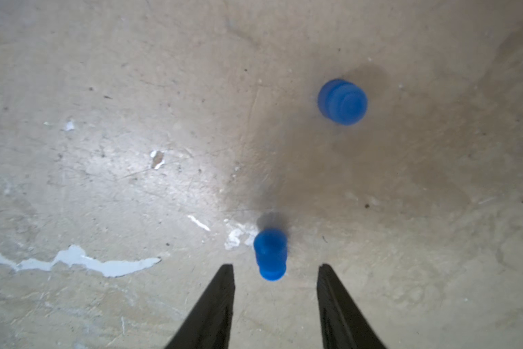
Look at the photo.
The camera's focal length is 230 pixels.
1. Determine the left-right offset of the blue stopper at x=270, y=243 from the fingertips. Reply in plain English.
Relative to the jaws, the side-to-side position of the blue stopper at x=270, y=243 is 0.3 cm left.
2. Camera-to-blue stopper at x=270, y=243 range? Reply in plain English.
The camera is separated from the blue stopper at x=270, y=243 by 11.2 cm.
